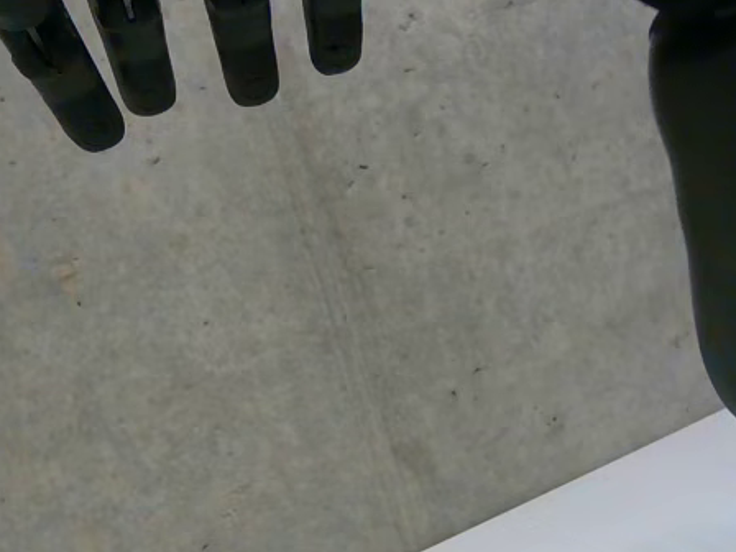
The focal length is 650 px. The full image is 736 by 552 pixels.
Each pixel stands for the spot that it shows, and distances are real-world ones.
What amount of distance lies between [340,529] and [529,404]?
0.26m

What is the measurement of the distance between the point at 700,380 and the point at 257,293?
57.9 cm

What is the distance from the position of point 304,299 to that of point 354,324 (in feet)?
0.20

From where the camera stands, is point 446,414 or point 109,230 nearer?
point 109,230

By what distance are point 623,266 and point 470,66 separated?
12.12 inches

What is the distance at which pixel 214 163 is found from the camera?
664 millimetres

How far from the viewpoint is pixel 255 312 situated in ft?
2.19

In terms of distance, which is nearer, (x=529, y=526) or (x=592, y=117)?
(x=529, y=526)

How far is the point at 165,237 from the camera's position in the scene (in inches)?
25.41

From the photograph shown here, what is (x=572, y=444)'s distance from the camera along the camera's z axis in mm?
773

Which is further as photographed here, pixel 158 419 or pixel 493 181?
pixel 493 181

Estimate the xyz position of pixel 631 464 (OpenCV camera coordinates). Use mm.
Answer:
(311, 223, 760)

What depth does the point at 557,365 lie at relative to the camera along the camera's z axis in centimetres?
77.2

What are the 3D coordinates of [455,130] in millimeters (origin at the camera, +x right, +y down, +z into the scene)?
(100, -166, 748)

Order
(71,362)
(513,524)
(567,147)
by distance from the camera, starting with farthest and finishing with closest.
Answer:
(567,147), (513,524), (71,362)

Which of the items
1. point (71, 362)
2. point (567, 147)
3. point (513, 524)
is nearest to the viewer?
point (71, 362)

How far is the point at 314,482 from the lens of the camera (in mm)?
678

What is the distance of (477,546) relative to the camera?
0.68 metres

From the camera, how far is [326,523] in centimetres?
67.9

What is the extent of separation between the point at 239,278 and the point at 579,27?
51.6cm

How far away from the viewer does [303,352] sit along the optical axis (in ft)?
2.24

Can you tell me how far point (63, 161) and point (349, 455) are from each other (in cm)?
41.8

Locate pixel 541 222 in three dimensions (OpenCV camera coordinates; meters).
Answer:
(0.205, -0.063, 0.775)
